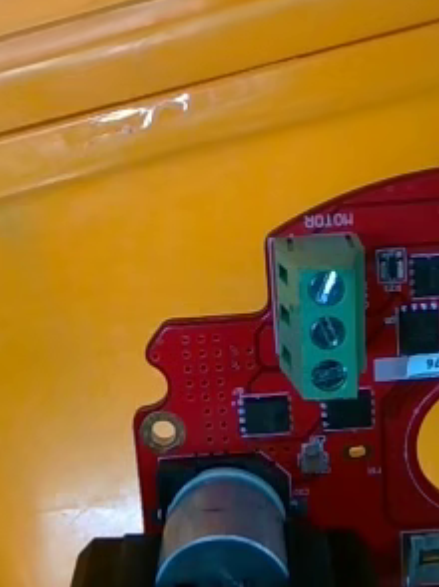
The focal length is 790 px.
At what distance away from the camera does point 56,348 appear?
0.944 feet

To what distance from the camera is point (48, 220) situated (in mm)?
267

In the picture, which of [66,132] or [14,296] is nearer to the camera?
[66,132]

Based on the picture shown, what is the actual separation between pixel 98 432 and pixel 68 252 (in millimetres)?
72

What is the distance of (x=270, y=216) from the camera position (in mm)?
262

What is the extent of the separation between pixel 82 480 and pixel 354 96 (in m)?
0.194

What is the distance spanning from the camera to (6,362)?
29.1cm

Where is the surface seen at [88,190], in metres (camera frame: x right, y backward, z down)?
(-0.044, -0.261, -0.035)

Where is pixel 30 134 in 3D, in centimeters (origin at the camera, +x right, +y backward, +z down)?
(-4.6, -18.9, -3.9)

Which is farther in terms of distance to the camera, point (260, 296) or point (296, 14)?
point (260, 296)

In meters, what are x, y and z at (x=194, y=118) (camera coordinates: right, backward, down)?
(-0.006, -0.185, -0.042)

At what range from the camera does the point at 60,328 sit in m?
0.284

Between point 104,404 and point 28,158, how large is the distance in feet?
0.419

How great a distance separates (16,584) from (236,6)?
0.258m

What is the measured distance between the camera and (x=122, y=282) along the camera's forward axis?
0.903 ft

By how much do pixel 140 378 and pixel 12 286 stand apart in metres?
0.056

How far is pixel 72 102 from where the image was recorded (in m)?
0.186

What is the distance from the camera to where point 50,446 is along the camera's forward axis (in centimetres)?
30.6

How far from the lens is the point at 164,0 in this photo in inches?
9.06

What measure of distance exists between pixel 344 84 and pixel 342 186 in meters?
0.078
